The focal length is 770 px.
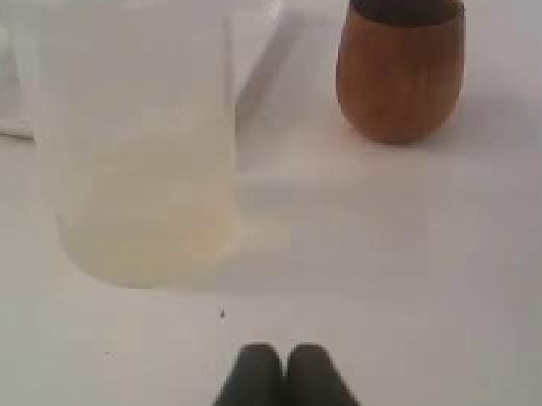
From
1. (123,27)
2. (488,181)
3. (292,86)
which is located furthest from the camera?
(292,86)

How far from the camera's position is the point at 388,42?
1.396ft

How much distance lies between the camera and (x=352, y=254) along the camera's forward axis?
15.37 inches

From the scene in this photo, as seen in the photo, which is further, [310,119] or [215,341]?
[310,119]

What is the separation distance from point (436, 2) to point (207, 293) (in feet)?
0.754

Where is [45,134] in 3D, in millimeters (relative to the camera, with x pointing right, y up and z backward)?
(-94, 29, -322)

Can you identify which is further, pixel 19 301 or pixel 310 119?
pixel 310 119

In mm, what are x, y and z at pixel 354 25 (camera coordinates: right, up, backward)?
(47, 101, -439)

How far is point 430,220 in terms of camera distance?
0.413 meters

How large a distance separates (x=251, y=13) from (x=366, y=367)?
0.387 meters

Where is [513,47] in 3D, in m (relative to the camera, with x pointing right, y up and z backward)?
(0.183, 0.118, -0.587)

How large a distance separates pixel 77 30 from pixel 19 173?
192 mm

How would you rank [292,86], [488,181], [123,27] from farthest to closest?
1. [292,86]
2. [488,181]
3. [123,27]

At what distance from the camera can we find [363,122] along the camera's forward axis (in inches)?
18.27

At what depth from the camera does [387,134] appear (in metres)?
0.462

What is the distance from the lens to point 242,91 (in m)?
0.532

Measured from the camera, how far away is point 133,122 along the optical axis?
308 mm

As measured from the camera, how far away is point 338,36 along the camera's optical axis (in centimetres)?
60.7

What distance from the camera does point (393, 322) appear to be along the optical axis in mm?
350

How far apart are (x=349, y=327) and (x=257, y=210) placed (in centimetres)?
10.0

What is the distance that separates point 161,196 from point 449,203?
6.79 inches

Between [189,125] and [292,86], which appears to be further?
[292,86]

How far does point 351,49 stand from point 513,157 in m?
0.118
